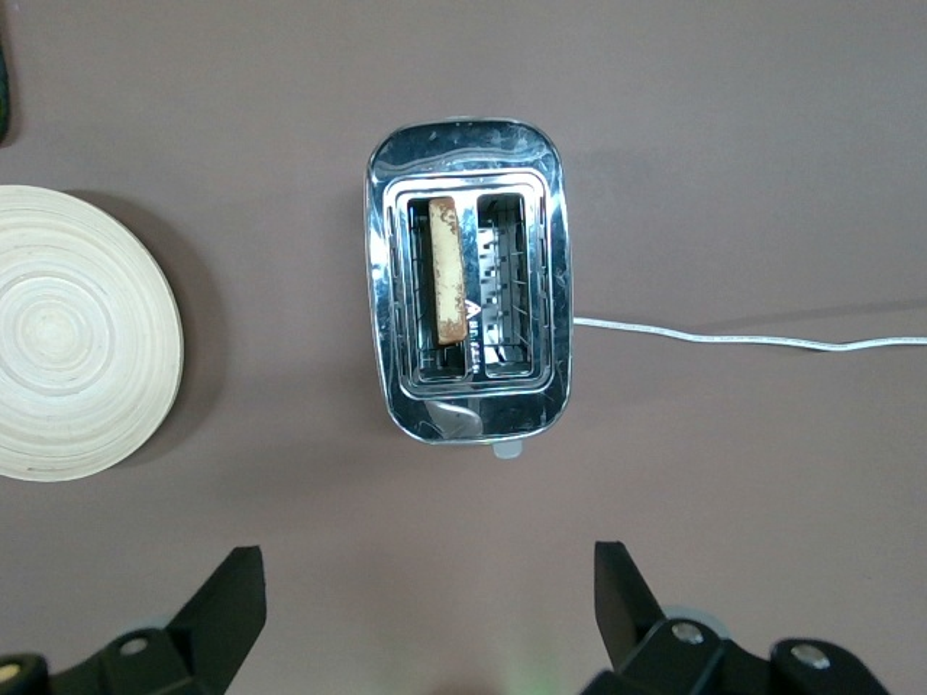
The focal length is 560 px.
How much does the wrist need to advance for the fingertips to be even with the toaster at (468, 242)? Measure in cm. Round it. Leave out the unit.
27
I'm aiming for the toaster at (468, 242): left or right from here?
right
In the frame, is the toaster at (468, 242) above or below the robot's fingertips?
above
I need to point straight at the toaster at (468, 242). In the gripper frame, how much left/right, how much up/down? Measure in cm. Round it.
right 1, then up 11
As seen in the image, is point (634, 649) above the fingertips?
no
